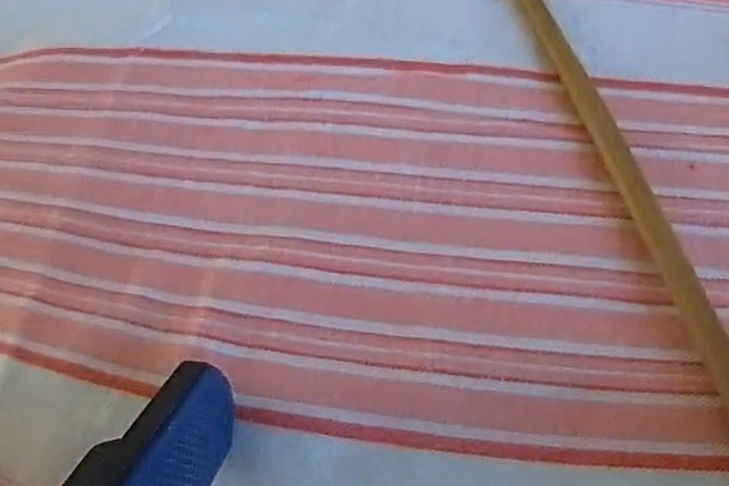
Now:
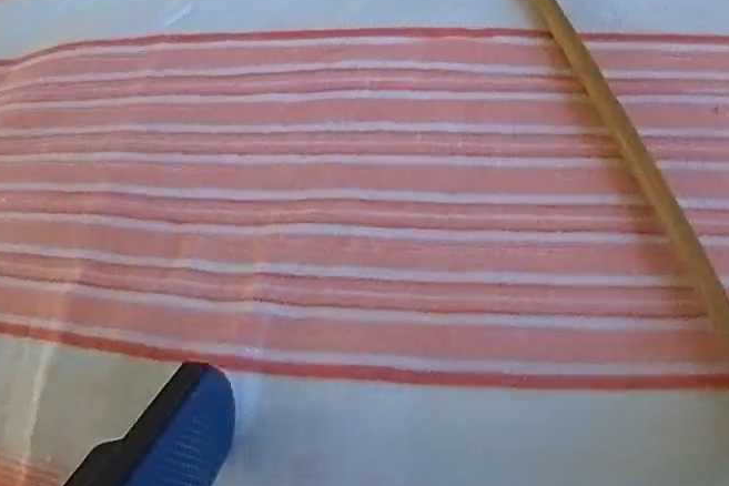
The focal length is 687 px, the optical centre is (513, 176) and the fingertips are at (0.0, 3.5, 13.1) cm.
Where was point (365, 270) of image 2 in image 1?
[311, 316]
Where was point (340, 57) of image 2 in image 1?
[308, 85]
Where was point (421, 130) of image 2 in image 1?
[380, 170]
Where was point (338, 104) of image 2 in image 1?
[301, 136]
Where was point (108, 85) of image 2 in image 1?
[81, 96]
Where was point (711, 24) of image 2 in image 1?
[698, 73]
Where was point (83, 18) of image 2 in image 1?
[65, 22]
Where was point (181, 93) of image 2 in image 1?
[150, 111]
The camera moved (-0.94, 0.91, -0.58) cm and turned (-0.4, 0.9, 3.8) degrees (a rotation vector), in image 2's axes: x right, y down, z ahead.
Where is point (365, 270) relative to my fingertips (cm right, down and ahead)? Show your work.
Same point in image 1: (311, 316)
Lens distortion: too large to triangulate
Estimated depth: about 12.4 cm
Right of the camera = (x - centre x) * depth / focal length = (365 - 513) * 12.4 / 687 = -2.7 cm
Down from the camera = (y - centre y) * depth / focal length = (270 - 176) * 12.4 / 687 = 1.7 cm
Offset = (right, down, depth) - fingertips = (-2.7, 1.7, 12.4) - (0.0, 3.5, 13.1) = (-2.7, -1.8, -0.7) cm
Would closing now pinch that exact spot? no
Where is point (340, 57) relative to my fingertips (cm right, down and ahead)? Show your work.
Same point in image 1: (308, 85)
Lens distortion: small
With the camera's turn undone = (308, 85) rotated by (0.4, -0.9, -3.8) degrees = (290, 94)
Disparity in x = 290 - 340 = -50 px
Pixels from centre = 290 - 513 = -223 px
Depth = (focal length * move right - pixels from centre * move ahead) / disparity = (687 * (-0.94) - (-223) * (-0.58)) / (-50) = (-645.78 - 129.34) / (-50) = -775.12 / (-50) = 15.5 cm
Right of the camera: about -4.0 cm
Down from the camera: about -2.8 cm
Offset = (right, down, depth) - fingertips = (-4.0, -2.8, 15.5) - (0.0, 3.5, 13.1) = (-4.0, -6.3, 2.4) cm
Would closing now pinch that exact spot? no
